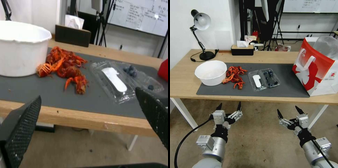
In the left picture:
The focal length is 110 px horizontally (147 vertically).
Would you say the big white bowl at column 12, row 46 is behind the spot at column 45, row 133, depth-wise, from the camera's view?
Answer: No.
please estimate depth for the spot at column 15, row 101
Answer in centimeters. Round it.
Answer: The depth of the spot at column 15, row 101 is 26 centimeters.
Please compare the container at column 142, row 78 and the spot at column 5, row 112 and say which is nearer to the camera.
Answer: From the camera's viewpoint, the closer of the container at column 142, row 78 and the spot at column 5, row 112 is the spot at column 5, row 112.
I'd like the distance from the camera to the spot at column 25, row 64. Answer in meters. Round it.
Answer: Looking through the camera, the spot at column 25, row 64 is about 0.32 meters away.
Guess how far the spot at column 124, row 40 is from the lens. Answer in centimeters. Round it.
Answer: The estimated depth of the spot at column 124, row 40 from the camera is 310 centimeters.
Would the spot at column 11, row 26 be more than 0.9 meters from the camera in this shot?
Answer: No.
